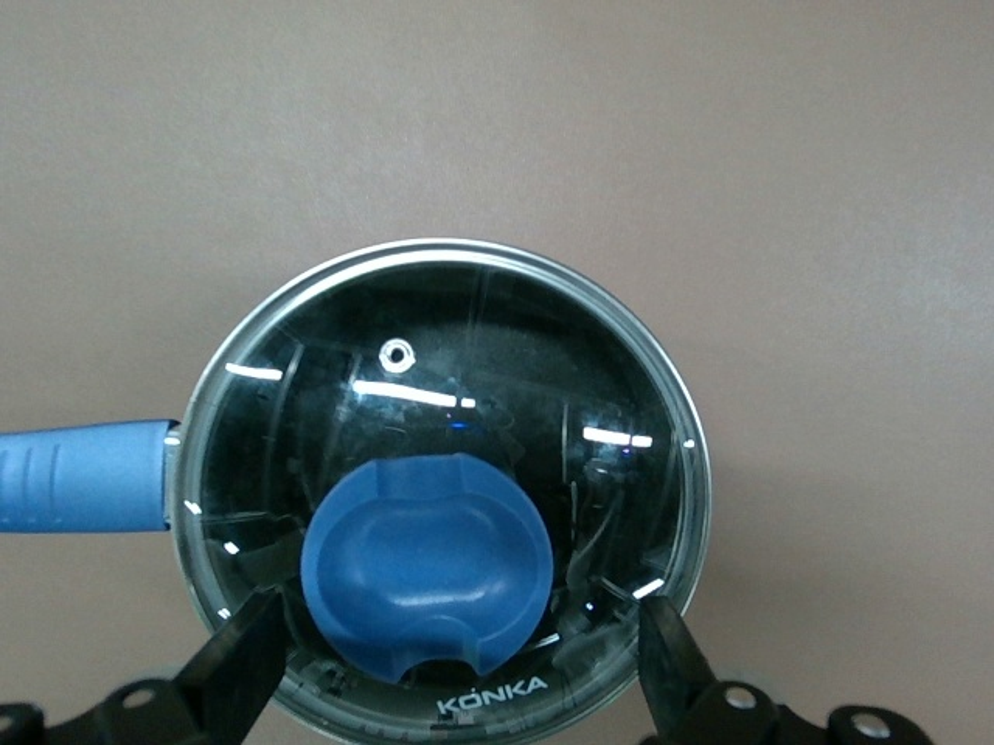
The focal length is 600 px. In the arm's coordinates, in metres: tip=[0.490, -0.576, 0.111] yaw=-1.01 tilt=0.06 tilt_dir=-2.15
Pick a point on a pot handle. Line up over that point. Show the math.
Pot handle: at (73, 480)
Spot straight below the gripper: (464, 606)
Offset right in the image ≈ -0.114 m
Offset up in the image ≈ 0.034 m
Image right, in the arm's axes = (cos(yaw), sin(yaw)) = (cos(-1.01), sin(-1.01)) = (0.532, -0.847)
Image up, in the arm's axes = (-sin(yaw), cos(yaw)) = (0.847, 0.532)
Move = offset right * image right + offset up * image up = -0.114 * (0.532, -0.847) + 0.034 * (0.847, 0.532) = (-0.032, 0.115) m
Goal = tip + move = (0.490, -0.576) + (-0.032, 0.115) = (0.458, -0.461) m
Distance to move = sqrt((-0.032)^2 + 0.115^2) = 0.119 m
Already lined up (within 0.02 m)? 0.119 >= 0.02, so no
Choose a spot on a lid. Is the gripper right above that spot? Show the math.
Lid: at (429, 404)
Spot straight below the gripper: (464, 606)
Offset right in the image ≈ -0.008 m
Offset up in the image ≈ 0.055 m
Image right, in the arm's axes = (cos(yaw), sin(yaw)) = (cos(-1.01), sin(-1.01)) = (0.532, -0.847)
Image up, in the arm's axes = (-sin(yaw), cos(yaw)) = (0.847, 0.532)
Move = offset right * image right + offset up * image up = -0.008 * (0.532, -0.847) + 0.055 * (0.847, 0.532) = (0.042, 0.036) m
Goal = tip + move = (0.490, -0.576) + (0.042, 0.036) = (0.532, -0.540) m
Distance to move = sqrt(0.042^2 + 0.036^2) = 0.055 m
Lined up (within 0.02 m)? 0.055 >= 0.02, so no
